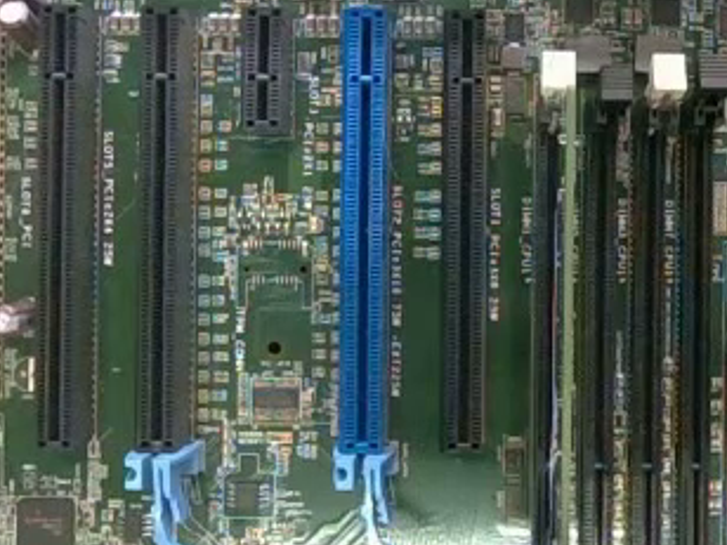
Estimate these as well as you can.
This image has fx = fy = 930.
What distance is there between the point at (409, 270) and the point at (388, 142)? Report lengths in mm. Digits only. -> 27
I want to know how far the point at (546, 83) is from the camera. Report lengths in mm. Digits only. -> 176
Range to the point at (409, 270)? Report lengths in mm. Digits only. -> 199
what is distance of the point at (74, 508) to the camera
Report lengths in mm. Digits only. -> 210
what depth is the point at (29, 24) at
Report lengths in mm. Digits only. -> 199
If I drew a straight line from the point at (546, 83) to the point at (74, 508), how long would it be? Report lengths in mm. Digits only. -> 133
